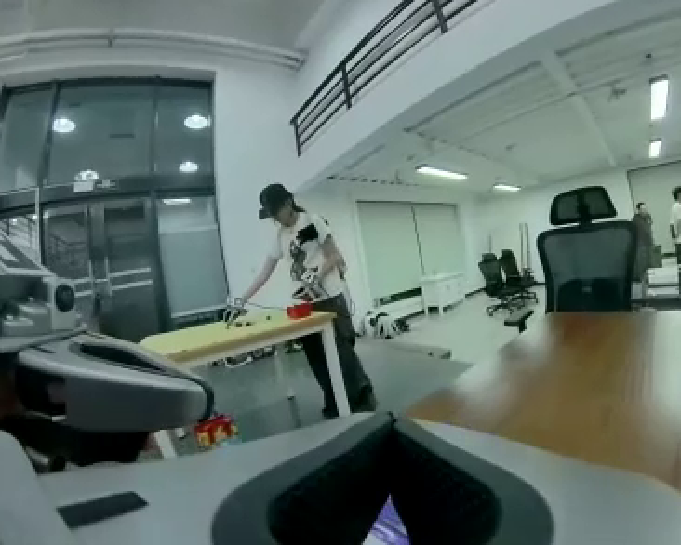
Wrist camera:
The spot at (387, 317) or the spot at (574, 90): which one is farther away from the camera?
The spot at (387, 317).
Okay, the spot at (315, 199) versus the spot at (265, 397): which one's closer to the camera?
The spot at (265, 397).
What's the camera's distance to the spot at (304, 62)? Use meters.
4.32m.
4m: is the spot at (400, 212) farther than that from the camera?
Yes.
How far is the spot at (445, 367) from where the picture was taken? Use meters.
2.62m.
